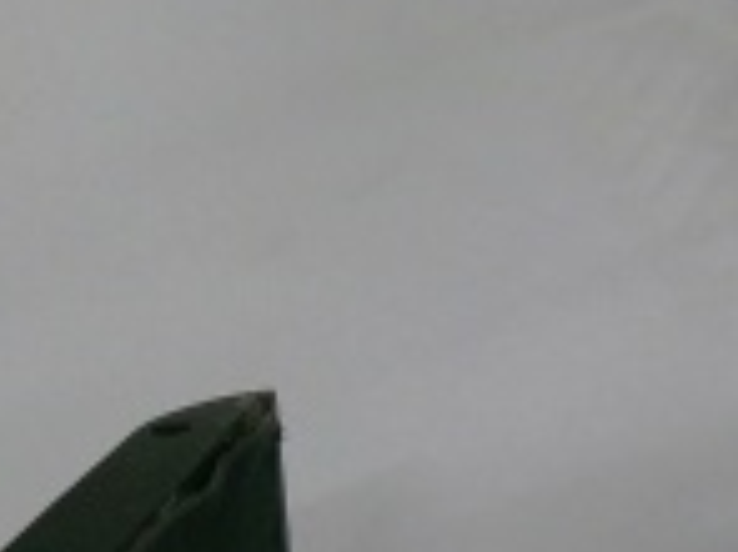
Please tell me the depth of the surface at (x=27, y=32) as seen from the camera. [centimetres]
21.9 centimetres
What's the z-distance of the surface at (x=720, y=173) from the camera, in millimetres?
164 millimetres
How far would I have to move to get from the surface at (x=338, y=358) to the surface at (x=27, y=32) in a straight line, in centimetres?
10.3 centimetres
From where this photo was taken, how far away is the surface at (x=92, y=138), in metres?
0.195 metres
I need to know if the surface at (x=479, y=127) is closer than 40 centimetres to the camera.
yes
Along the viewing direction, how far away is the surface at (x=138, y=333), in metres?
0.162 metres
